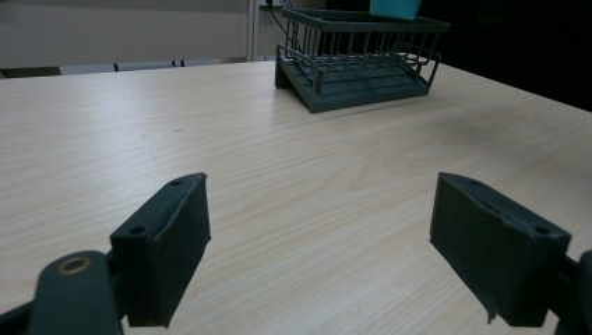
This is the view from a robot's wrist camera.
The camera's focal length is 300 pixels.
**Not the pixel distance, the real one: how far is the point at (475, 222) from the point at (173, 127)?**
roughly 29.2 cm

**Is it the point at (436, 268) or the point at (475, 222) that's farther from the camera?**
the point at (436, 268)

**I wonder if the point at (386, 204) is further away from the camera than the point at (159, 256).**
yes

